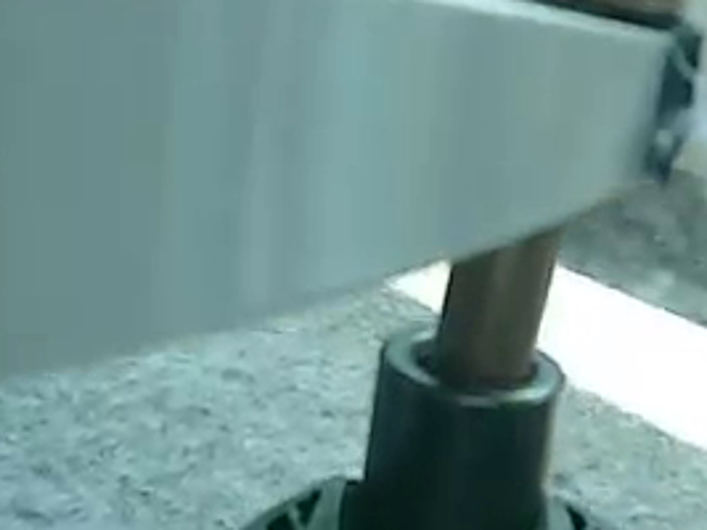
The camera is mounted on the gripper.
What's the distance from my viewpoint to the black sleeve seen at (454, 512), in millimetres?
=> Depth: 113 mm.
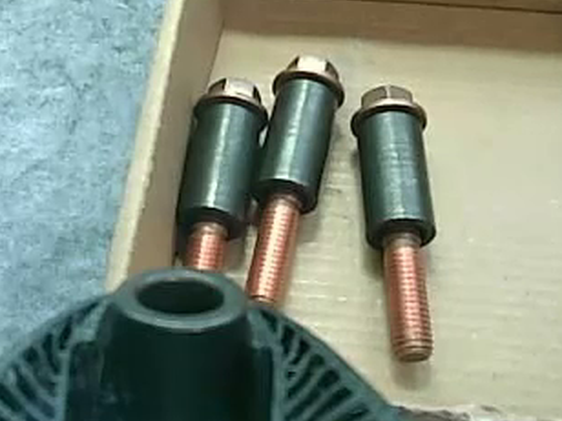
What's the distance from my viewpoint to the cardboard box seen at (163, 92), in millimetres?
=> Depth: 184 mm.
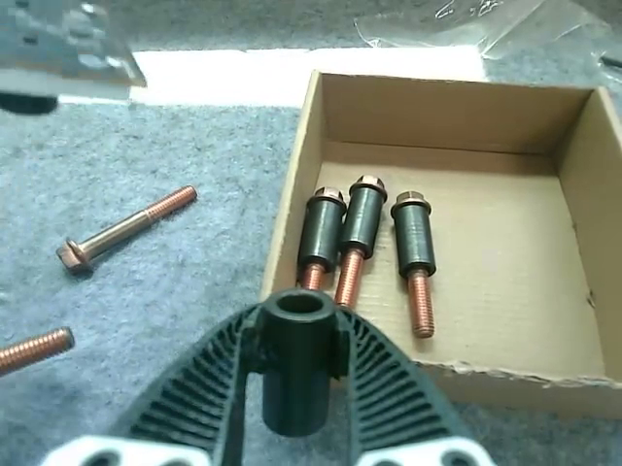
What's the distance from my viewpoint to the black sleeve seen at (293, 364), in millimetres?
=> Depth: 114 mm.
